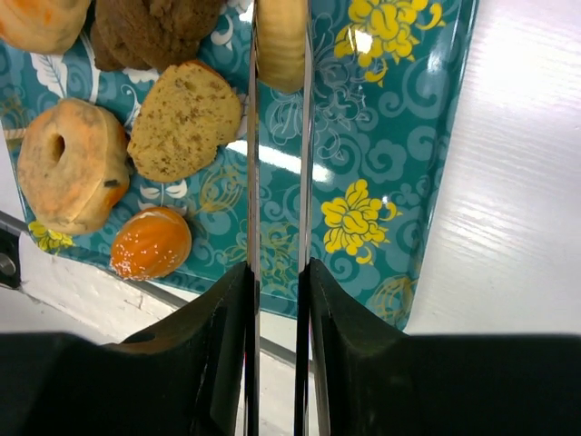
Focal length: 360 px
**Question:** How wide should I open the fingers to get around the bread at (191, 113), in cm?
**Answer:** around 6.2 centimeters

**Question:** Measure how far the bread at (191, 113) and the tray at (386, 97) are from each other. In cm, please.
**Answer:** around 12.6 centimeters

